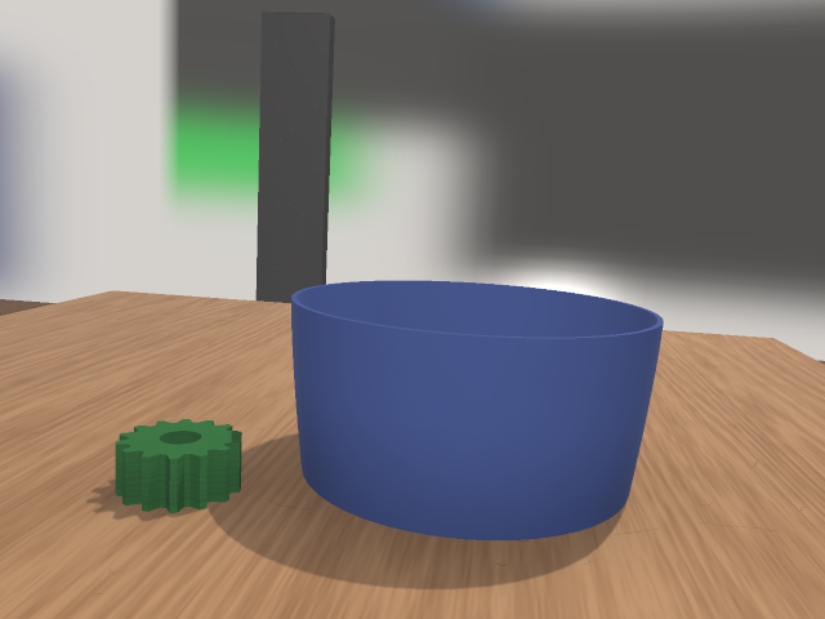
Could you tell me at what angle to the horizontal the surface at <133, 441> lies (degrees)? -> 3
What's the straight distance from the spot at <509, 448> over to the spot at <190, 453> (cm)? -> 10.4
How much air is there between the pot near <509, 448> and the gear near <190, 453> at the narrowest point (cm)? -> 2.1
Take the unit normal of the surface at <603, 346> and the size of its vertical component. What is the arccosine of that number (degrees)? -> 88
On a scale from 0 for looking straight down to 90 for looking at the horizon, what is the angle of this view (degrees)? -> 81
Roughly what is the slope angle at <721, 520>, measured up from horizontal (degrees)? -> 0
